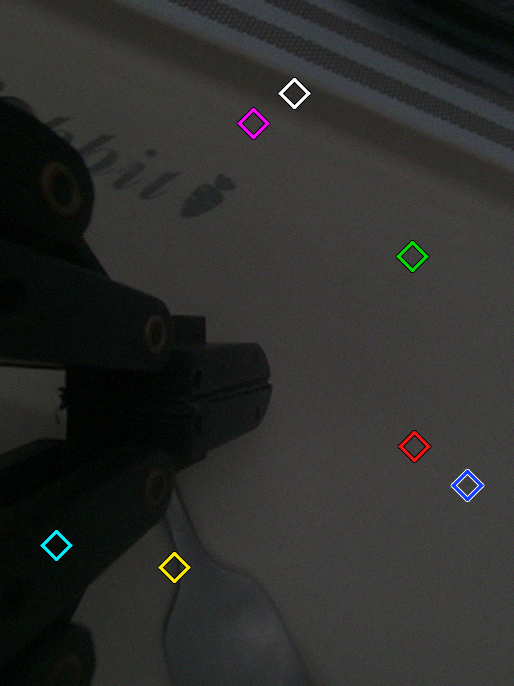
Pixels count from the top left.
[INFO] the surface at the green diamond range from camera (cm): 14.2
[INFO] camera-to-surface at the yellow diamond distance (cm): 9.8
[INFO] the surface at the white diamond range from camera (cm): 14.6
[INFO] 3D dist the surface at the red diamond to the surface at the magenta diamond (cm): 10.9
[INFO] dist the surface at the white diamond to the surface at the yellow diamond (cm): 13.8
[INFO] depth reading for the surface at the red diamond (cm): 12.0
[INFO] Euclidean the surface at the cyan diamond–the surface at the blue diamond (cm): 10.3
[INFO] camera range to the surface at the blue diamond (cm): 11.9
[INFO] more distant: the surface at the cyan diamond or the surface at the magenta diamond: surface at the magenta diamond
